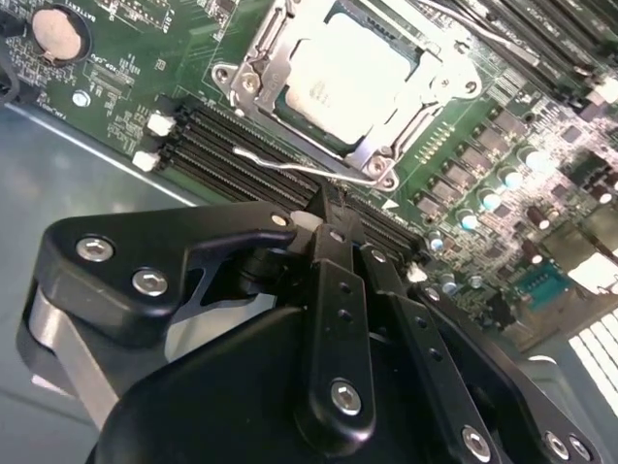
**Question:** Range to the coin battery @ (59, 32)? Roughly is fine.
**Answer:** 0.16 m

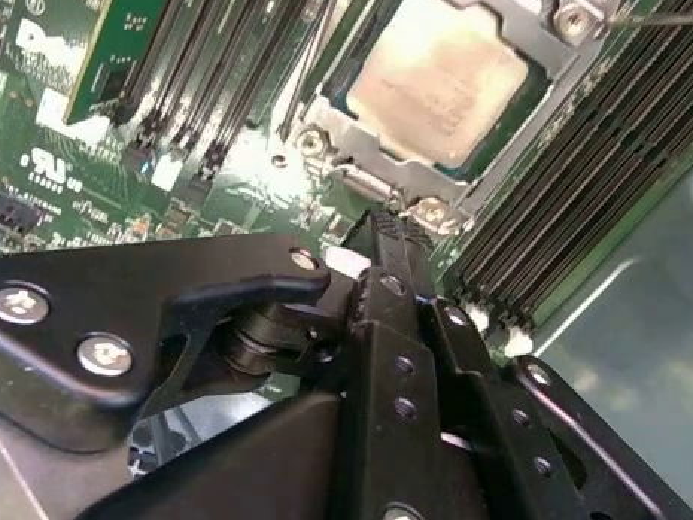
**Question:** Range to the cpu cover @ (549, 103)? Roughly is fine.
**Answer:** 0.18 m

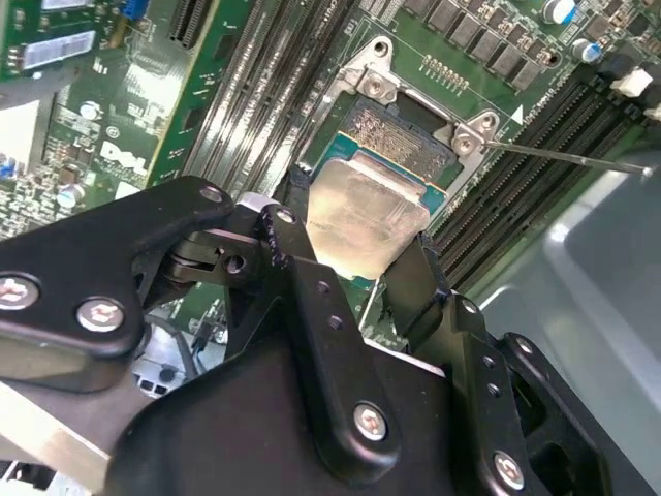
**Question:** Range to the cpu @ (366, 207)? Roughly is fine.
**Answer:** 0.14 m

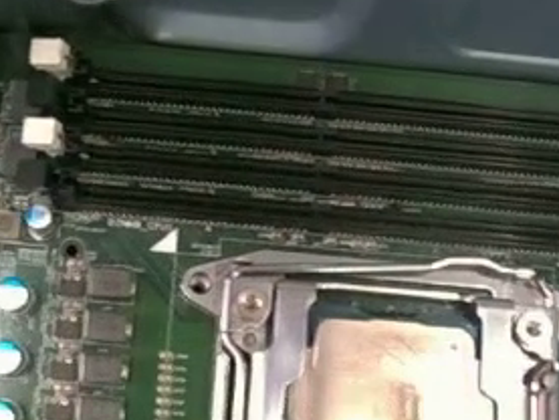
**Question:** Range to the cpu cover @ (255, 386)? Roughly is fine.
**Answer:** 0.19 m

